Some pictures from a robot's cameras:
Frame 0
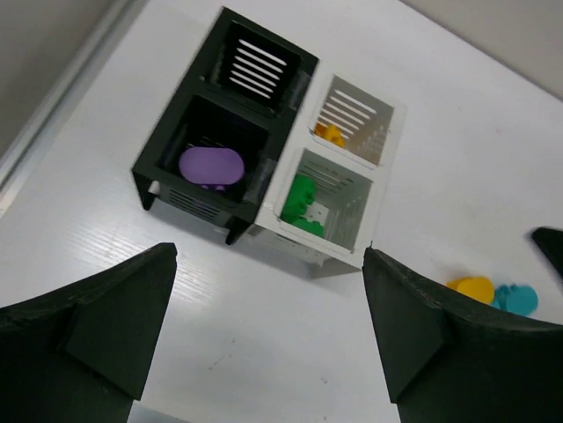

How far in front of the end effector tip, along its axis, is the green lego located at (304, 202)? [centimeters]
15.6cm.

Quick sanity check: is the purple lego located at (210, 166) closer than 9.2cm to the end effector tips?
No.

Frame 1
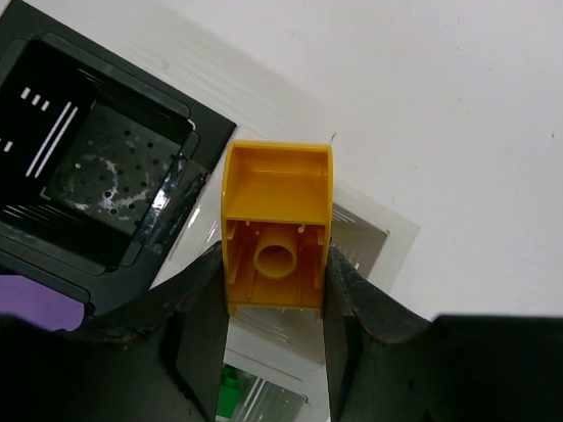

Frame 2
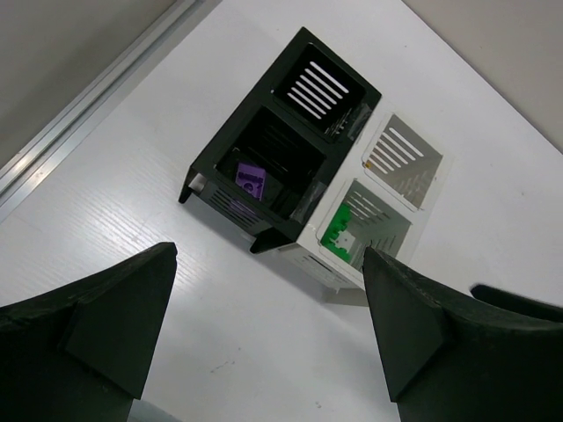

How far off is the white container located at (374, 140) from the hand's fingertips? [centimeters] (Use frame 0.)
26.9cm.

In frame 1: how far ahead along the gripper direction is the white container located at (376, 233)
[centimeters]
4.1cm.

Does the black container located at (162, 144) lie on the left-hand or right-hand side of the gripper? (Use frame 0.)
Left.

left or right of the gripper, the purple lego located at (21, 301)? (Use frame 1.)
Left.

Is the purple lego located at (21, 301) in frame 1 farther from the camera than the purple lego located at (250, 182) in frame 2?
No.

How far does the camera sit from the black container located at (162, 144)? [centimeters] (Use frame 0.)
27.9cm.

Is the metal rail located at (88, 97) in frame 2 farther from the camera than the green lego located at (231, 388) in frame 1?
Yes.

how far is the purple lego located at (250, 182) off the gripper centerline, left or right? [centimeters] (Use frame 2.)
Left by 2.9cm.

